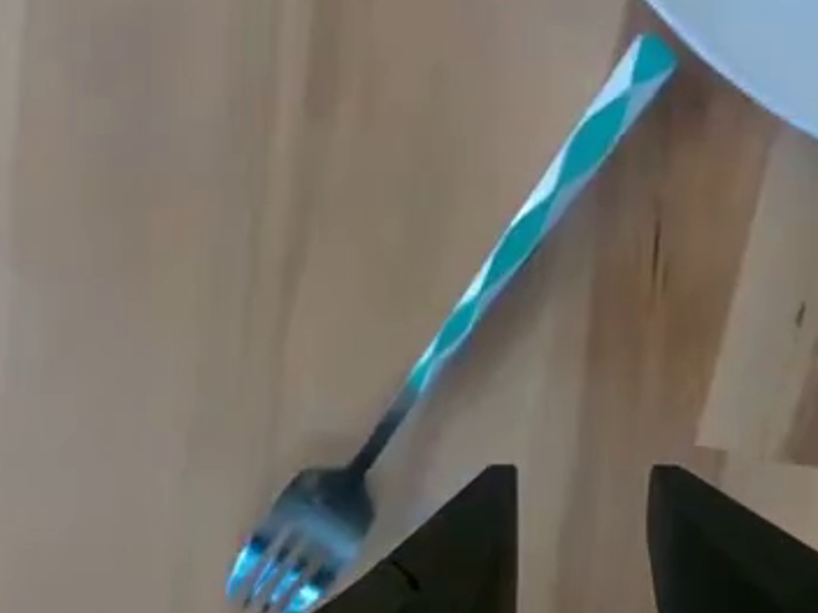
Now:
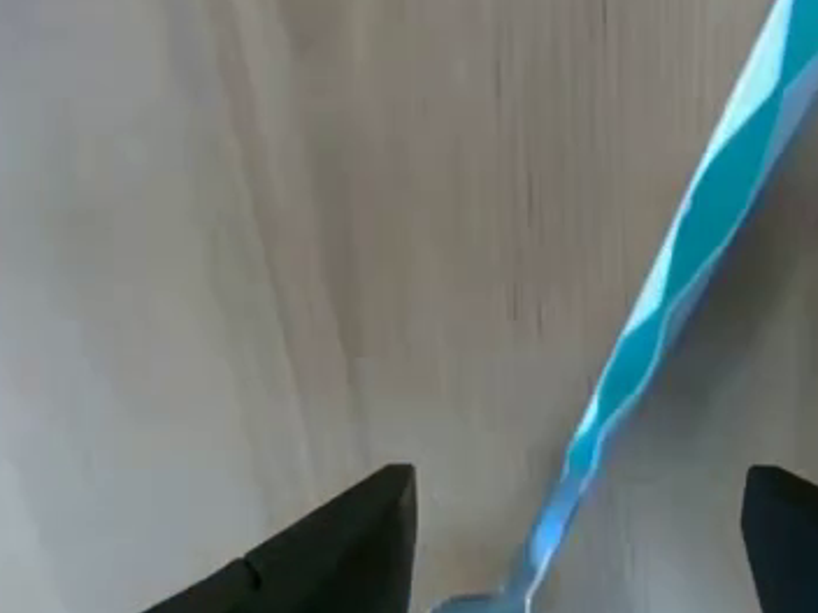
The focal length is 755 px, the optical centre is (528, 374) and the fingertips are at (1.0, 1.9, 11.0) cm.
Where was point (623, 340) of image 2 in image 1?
[457, 309]
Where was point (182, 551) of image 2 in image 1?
[125, 428]
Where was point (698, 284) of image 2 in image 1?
[502, 283]
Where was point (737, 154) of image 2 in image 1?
[533, 216]
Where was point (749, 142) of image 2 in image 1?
[539, 212]
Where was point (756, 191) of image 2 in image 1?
[539, 239]
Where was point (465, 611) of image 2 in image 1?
[312, 482]
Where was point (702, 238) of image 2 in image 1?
[508, 259]
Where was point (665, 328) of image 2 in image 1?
[481, 304]
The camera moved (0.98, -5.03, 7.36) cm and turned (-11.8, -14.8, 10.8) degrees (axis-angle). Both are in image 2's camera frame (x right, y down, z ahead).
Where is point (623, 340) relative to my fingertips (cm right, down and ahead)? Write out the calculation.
In image 1: (457, 309)
Lens distortion: small
Without the rotation = (457, 309) rotated by (11.8, 14.8, -10.8) degrees = (627, 143)
Shift in y = 143 - 340 = -197 px
Pixels from centre = 143 - 374 = -231 px
Depth = (focal length × move down - pixels from centre × move ahead) / shift = (755 × (-5.03) - (-231) × 7.36) / (-197) = (-3797.65 - (-1700.16)) / (-197) = -2097.49 / (-197) = 10.6 cm
Right of the camera = (x - centre x) × depth / focal length = (623 - 528) × 10.6 / 755 = 1.3 cm
Down from the camera = (y - centre y) × depth / focal length = (340 - 374) × 10.6 / 755 = -0.5 cm
From the fingertips = (right, down, depth) - fingertips = (1.3, -0.5, 10.6) - (1.0, 1.9, 11.0) = (0.3, -2.4, -0.4) cm
Is that point where the fingertips would close? no
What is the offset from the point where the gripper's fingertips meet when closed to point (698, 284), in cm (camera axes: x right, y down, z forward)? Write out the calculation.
In image 1: (502, 283)
Lens distortion: small
Without the rotation = (502, 283) rotated by (11.8, 14.8, -10.8) degrees = (669, 103)
Shift in y = 103 - 284 = -181 px
Pixels from centre = 103 - 374 = -271 px
Depth = (focal length × move down - pixels from centre × move ahead) / shift = (755 × (-5.03) - (-271) × 7.36) / (-181) = (-3797.65 - (-1994.56)) / (-181) = -1803.09 / (-181) = 10.0 cm
Right of the camera = (x - centre x) × depth / focal length = (698 - 528) × 10.0 / 755 = 2.3 cm
Down from the camera = (y - centre y) × depth / focal length = (284 - 374) × 10.0 / 755 = -1.2 cm
From the fingertips = (right, down, depth) - fingertips = (2.3, -1.2, 10.0) - (1.0, 1.9, 11.0) = (1.3, -3.1, -1.0) cm
Is that point where the fingertips would close? no
